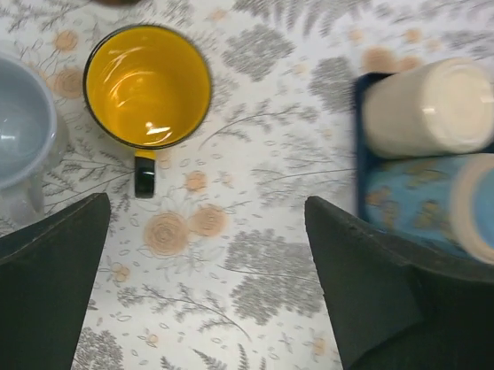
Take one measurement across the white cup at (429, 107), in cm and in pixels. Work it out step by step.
Real size ≈ 7.6 cm
Opposite edges: (426, 66), (433, 155)
Size in pixels = √((433 − 426)² + (155 − 66)²) = 89 px
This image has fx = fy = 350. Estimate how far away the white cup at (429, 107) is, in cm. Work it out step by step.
Distance from the camera = focal length × real size ÷ size in pixels = 350 × 7.6 ÷ 89 = 29.9 cm
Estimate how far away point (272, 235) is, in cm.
33.8
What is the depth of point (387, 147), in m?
0.34
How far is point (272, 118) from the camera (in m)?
0.35
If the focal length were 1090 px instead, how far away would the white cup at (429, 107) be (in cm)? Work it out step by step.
Distance from the camera = focal length × real size ÷ size in pixels = 1090 × 7.6 ÷ 89 = 93.1 cm
